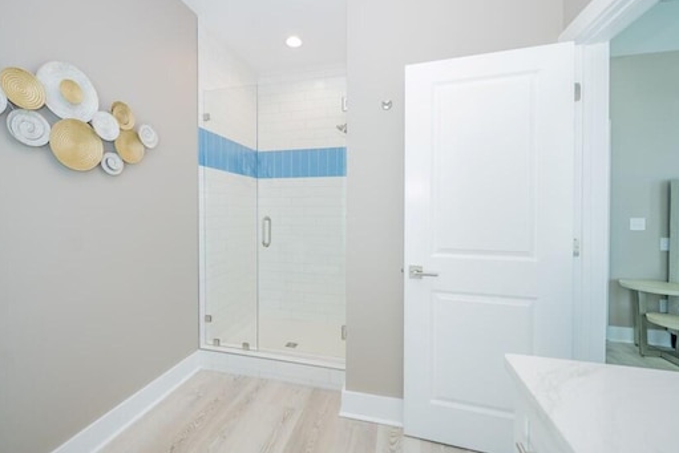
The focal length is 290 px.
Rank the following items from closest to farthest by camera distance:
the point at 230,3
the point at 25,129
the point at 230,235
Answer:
the point at 25,129
the point at 230,3
the point at 230,235

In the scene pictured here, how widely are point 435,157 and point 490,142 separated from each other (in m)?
0.26

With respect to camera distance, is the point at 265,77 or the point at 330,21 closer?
the point at 330,21

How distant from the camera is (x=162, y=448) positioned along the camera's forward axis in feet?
4.96

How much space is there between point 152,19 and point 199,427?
2.52m

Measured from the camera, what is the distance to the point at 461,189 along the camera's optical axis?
152cm

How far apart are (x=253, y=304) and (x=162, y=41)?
225 centimetres

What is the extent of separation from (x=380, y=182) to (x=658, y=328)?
2018 mm

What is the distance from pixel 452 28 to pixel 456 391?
194 centimetres

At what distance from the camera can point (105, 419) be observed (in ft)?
5.06

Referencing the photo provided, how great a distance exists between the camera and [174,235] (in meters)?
2.06

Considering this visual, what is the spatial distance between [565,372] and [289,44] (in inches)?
114

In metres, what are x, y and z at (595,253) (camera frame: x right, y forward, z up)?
(1.18, 1.43, -0.12)

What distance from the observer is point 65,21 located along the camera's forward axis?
4.24 ft

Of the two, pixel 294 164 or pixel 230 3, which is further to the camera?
pixel 294 164

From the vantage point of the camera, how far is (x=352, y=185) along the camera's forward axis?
1756mm

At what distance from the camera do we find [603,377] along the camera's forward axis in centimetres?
74

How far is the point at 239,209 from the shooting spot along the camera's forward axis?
2803 mm

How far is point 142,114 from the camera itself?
1.74m

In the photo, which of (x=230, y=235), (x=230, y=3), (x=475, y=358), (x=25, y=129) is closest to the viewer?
(x=25, y=129)

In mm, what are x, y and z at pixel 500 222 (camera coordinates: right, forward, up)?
(785, 1479, 25)

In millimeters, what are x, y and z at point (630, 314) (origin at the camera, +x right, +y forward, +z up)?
(2205, 2375, -658)

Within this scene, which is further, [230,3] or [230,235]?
[230,235]
